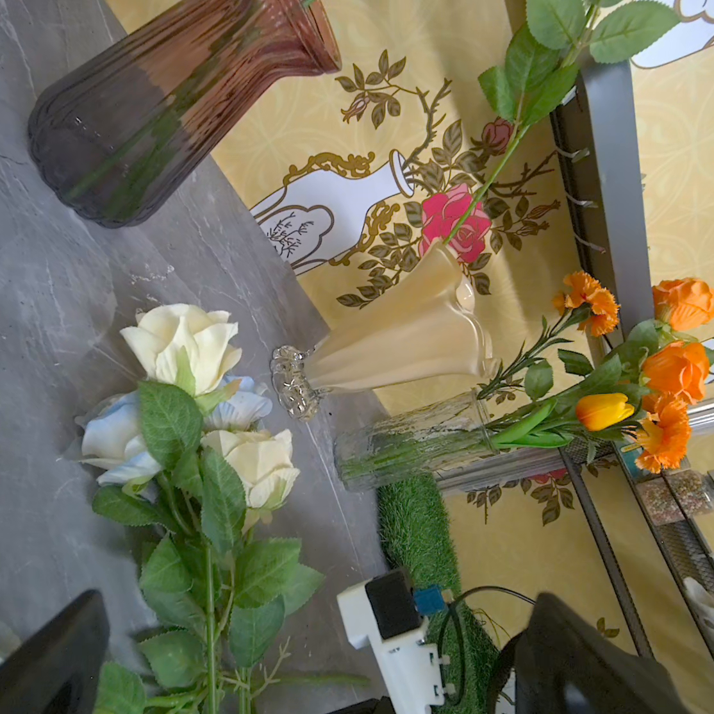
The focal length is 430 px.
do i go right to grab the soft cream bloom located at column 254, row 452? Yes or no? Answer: no
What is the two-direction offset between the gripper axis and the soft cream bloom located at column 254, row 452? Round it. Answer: left by 4cm, then down by 9cm
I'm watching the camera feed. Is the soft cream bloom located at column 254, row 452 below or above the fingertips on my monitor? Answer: above
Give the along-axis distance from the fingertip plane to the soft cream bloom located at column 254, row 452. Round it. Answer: 18cm
